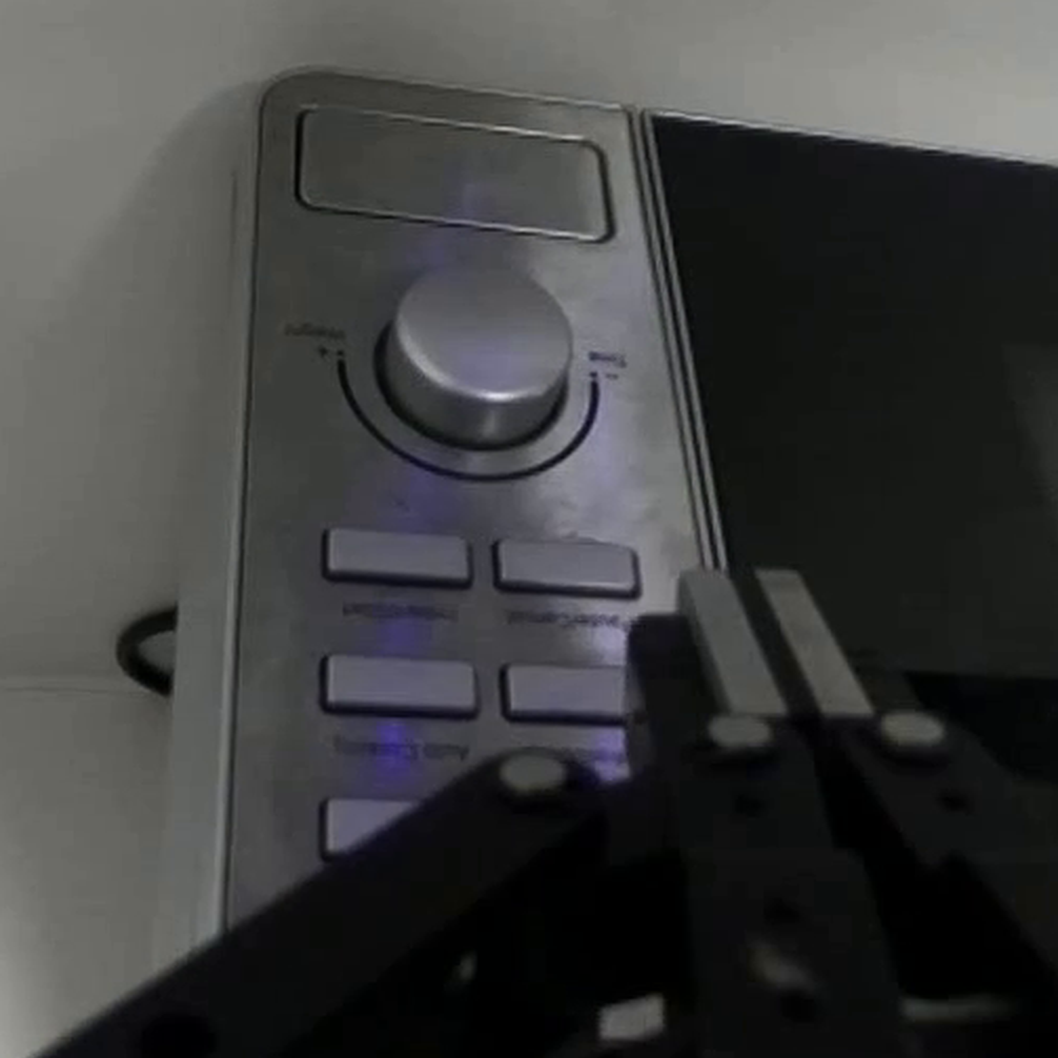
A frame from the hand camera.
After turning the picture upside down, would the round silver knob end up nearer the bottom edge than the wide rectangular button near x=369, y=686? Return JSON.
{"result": "yes"}
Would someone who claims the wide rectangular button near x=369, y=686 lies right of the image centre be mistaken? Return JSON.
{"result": "yes"}
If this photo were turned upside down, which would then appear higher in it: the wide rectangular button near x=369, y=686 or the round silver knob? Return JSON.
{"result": "the wide rectangular button"}
